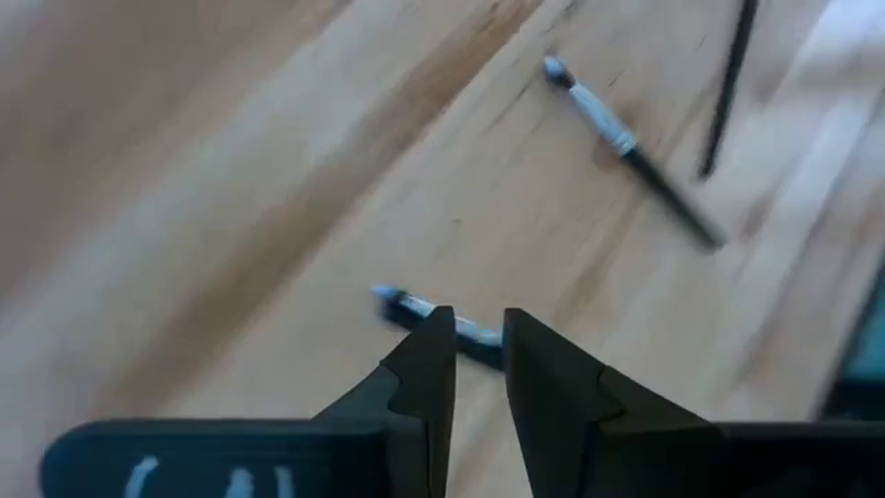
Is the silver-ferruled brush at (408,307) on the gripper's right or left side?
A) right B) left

B

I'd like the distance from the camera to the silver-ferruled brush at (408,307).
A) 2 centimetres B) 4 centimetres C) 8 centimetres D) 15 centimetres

D

